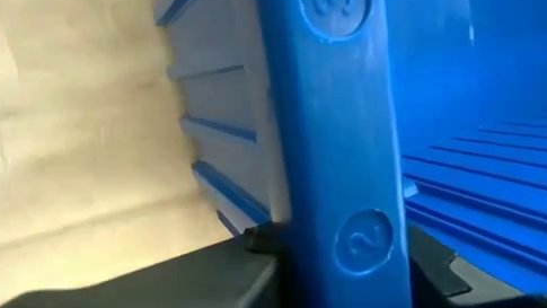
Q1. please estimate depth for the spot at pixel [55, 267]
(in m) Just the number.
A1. 0.216

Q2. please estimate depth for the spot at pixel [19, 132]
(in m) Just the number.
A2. 0.205

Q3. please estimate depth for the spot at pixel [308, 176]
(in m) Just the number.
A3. 0.068

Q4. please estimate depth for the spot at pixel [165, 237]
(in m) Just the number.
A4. 0.235

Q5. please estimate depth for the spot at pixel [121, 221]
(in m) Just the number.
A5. 0.225

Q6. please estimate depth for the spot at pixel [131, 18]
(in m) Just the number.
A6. 0.217

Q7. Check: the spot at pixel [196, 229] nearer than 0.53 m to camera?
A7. yes

